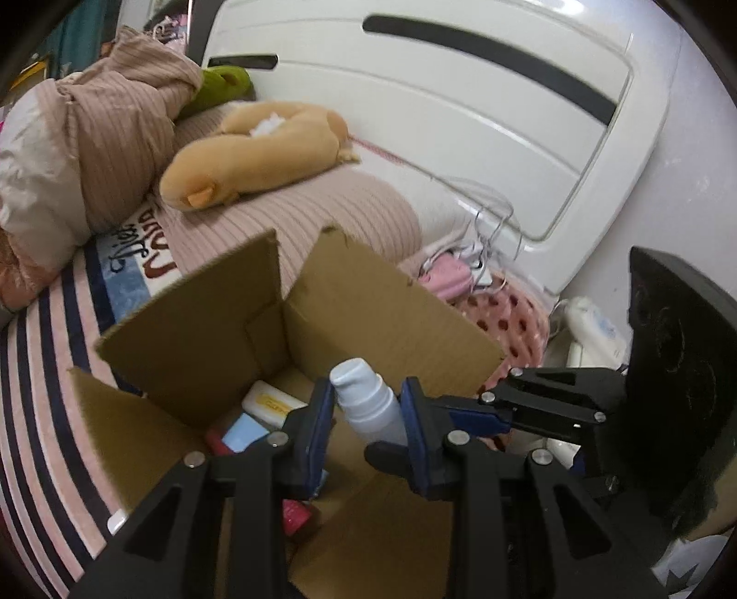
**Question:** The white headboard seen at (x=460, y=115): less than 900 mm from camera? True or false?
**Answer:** True.

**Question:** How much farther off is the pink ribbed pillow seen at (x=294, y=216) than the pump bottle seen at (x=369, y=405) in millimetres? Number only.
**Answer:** 204

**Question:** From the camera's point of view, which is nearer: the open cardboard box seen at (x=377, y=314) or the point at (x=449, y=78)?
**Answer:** open cardboard box seen at (x=377, y=314)

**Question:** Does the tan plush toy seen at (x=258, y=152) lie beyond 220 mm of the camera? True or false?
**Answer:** True.

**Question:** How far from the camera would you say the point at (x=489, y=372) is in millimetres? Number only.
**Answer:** 155

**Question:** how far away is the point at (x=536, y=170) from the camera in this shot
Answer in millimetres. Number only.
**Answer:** 373

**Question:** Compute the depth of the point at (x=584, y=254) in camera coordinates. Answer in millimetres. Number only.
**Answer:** 382

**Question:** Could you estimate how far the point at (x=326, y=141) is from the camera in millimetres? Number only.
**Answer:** 397

